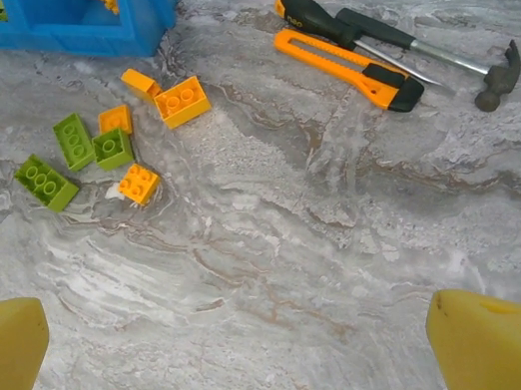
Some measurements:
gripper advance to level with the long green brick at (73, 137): 0.32 m
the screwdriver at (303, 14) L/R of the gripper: right
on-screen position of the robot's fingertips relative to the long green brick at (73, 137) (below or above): below
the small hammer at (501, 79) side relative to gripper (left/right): right
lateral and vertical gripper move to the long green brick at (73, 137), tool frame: left by 0.17 m; down by 0.08 m
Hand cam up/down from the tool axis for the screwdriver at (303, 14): up
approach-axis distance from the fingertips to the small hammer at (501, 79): 0.25 m
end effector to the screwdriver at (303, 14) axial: 0.34 m
